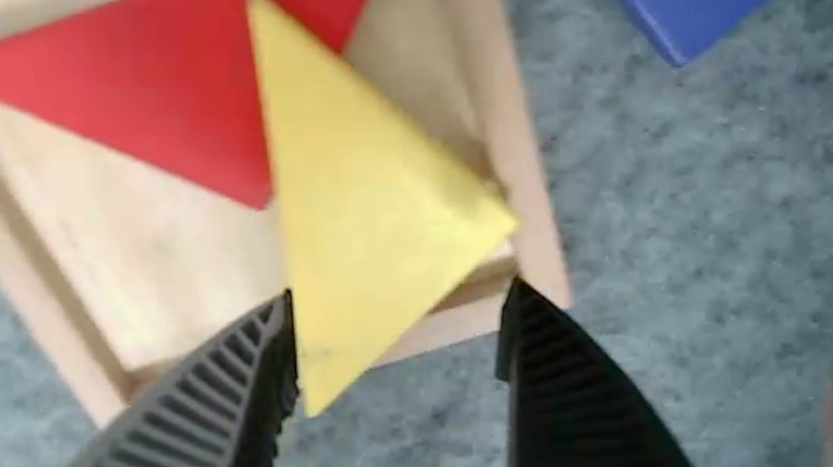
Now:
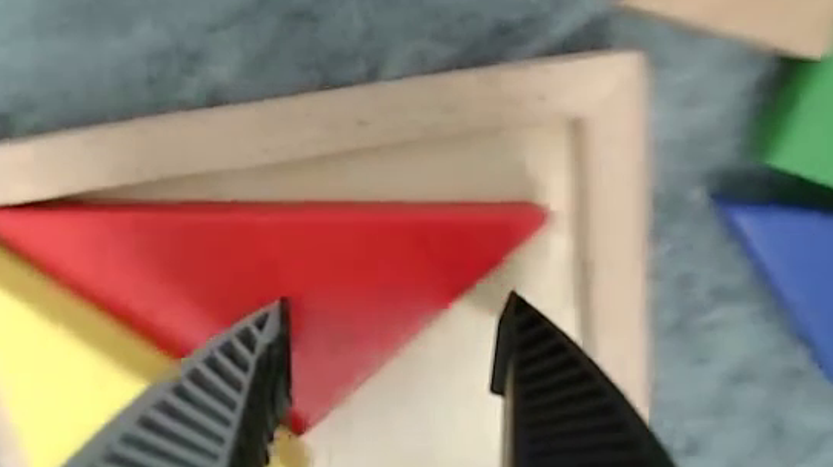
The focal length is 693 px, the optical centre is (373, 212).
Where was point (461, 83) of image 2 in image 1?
out of view
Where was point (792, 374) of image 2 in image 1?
[632, 61]
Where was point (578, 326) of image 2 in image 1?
[433, 36]
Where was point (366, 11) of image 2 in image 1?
out of view
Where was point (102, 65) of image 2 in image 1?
out of view
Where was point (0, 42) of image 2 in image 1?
out of view
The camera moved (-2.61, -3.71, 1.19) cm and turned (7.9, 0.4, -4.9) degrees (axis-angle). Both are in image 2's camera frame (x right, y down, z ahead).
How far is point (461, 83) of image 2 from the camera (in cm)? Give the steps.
Same point in image 1: out of view, so can't triangulate
Depth by eye ~ 11.3 cm
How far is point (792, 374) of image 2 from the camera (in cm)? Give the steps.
Same point in image 1: (632, 61)
Lens distortion: small
Without the rotation = (632, 61) rotated by (-7.9, -0.4, 4.9) degrees = (630, 181)
Shift in y = 181 - 374 = -193 px
Pixels from centre = 181 - 212 = -31 px
Depth = (focal length * move down - pixels from centre * move ahead) / shift = (693 * (-3.71) - (-31) * 1.19) / (-193) = (-2571.03 - (-36.89)) / (-193) = -2534.14 / (-193) = 13.1 cm
